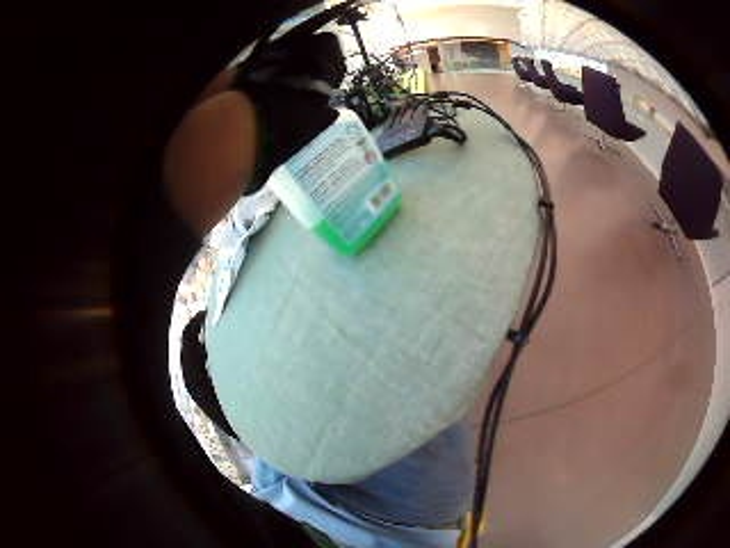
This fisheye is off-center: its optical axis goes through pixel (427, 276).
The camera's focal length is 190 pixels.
Q: Could you figure out which of the spot at pixel column 427, row 345 and the spot at pixel column 272, row 313 is farther away?
A: the spot at pixel column 272, row 313
Q: As seen in the photo, which lies farther from the camera: the spot at pixel column 375, row 131 or the spot at pixel column 459, row 192?
A: the spot at pixel column 375, row 131
Q: I'd like the distance from the camera to the spot at pixel column 350, row 368.
A: 12.3 cm
Q: What depth does the camera see the spot at pixel column 489, row 339 at?
A: 11.4 cm
Q: How far does the camera sit from the spot at pixel column 409, row 336?
A: 12.6 cm
